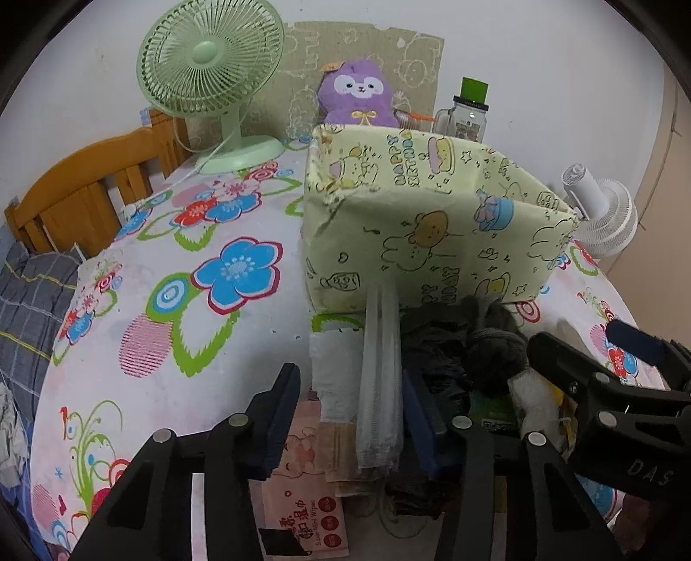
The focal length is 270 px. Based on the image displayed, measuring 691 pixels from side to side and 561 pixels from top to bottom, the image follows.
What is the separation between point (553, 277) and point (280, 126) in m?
0.575

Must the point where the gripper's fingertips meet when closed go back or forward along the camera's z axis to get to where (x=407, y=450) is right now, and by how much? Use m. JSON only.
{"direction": "back", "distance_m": 0.036}

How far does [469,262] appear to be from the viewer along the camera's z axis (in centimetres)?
15.3

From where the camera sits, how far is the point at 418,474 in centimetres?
8.8

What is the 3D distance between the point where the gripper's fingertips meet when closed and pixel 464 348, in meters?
0.065

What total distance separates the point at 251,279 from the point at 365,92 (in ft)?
1.315

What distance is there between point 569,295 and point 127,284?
1.549 feet

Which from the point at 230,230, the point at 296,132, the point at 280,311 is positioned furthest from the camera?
the point at 296,132

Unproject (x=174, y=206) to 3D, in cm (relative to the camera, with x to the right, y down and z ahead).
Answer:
(-24.4, -13.3, 29.8)

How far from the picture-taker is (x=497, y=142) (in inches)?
20.72

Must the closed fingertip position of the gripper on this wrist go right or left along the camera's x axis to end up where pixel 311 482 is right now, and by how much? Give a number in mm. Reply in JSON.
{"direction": "left", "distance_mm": 18}

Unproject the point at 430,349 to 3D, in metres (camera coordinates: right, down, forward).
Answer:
(0.042, 0.025, 0.131)

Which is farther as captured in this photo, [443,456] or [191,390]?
[191,390]

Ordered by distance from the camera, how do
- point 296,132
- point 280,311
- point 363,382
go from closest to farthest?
point 363,382 < point 280,311 < point 296,132

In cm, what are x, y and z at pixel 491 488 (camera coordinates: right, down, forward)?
(3.5, 4.6, 4.6)

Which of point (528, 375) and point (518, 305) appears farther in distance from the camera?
point (518, 305)

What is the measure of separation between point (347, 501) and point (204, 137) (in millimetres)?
677

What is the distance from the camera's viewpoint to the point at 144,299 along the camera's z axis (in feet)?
0.624

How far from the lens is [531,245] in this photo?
145mm

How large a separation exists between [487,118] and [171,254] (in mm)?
714

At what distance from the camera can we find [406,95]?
0.444 m

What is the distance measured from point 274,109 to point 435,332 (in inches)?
22.25

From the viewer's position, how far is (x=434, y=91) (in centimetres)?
43.3

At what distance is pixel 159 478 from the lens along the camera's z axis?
0.045 meters

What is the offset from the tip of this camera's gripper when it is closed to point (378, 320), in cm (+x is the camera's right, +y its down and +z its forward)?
(1.5, -2.5, 0.4)

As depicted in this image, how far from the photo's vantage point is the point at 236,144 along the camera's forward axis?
1.270ft

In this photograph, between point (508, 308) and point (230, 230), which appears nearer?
point (508, 308)
